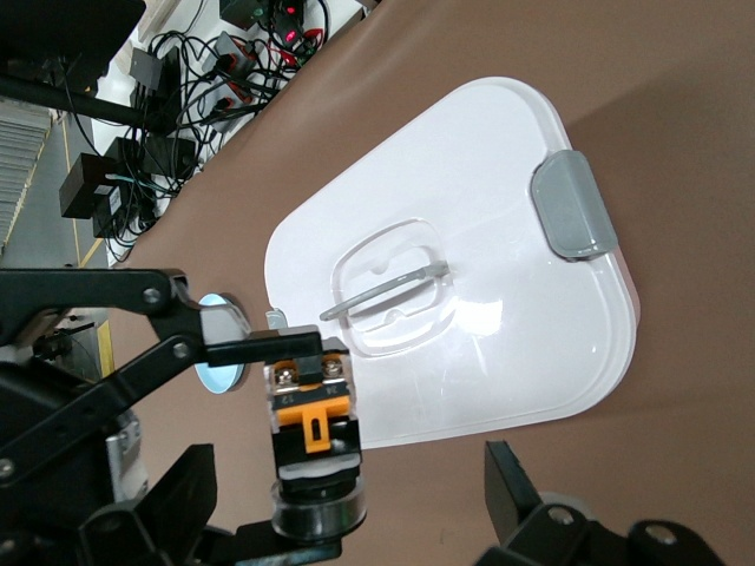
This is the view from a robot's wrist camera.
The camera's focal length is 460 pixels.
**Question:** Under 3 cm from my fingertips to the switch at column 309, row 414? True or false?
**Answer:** True.

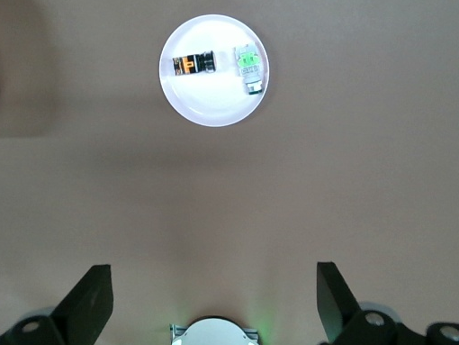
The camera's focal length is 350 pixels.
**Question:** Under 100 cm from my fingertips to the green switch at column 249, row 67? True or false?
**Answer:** True.

